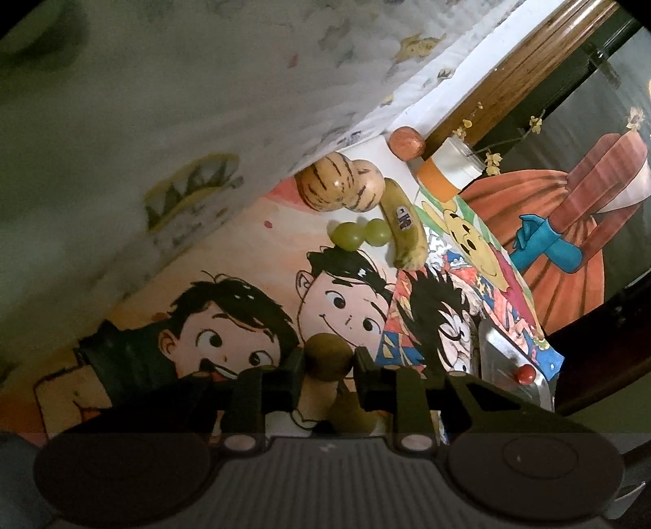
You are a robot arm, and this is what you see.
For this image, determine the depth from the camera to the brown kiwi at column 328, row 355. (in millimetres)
Maybe 147 millimetres.

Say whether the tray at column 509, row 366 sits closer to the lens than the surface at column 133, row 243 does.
No.

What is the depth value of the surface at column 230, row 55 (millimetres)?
Looks like 43 millimetres.

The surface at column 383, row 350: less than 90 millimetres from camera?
No.

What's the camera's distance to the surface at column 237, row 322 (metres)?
I'd estimate 0.156 metres.

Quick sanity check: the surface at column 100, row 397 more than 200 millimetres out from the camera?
No.

